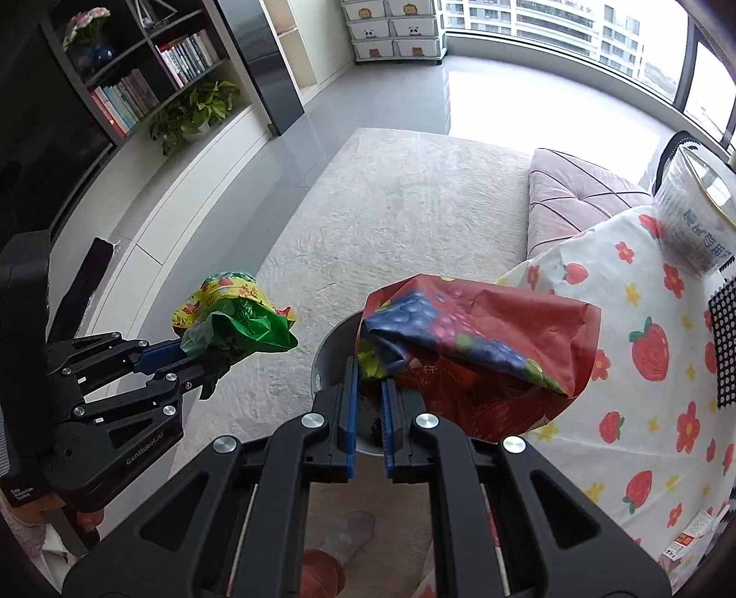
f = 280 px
Question: Camera distance of the point at x=403, y=133?
Answer: About 107.5 cm.

Question: The point at x=248, y=183 vs the point at x=204, y=427, which is nearer the lens?
Answer: The point at x=204, y=427.

Question: What's the distance from my viewpoint to the point at x=501, y=83?
Answer: About 126.5 cm.

Question: How far off is the point at x=323, y=489 from whoever took this picture?
Answer: About 55.8 cm.

Question: the depth at the point at x=393, y=172?
Answer: About 96.3 cm.

Question: camera to the point at x=520, y=163 distance pls
Answer: About 87.7 cm.

